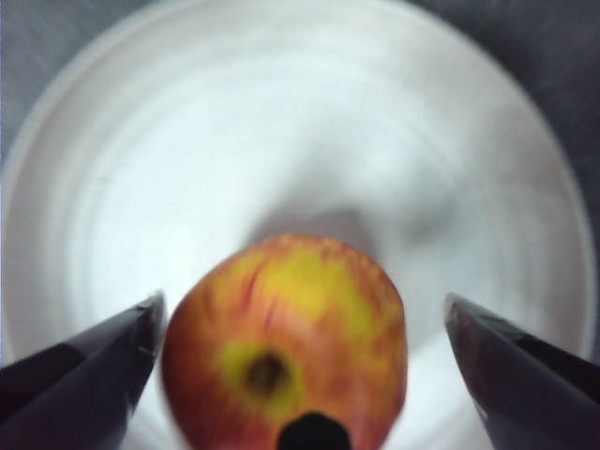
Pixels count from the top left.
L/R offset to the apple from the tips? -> left 0.4 cm
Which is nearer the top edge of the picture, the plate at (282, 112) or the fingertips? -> the plate at (282, 112)
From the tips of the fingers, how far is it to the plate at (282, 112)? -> around 7.2 cm
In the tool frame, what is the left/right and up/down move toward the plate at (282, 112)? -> left 0.9 cm, up 5.4 cm
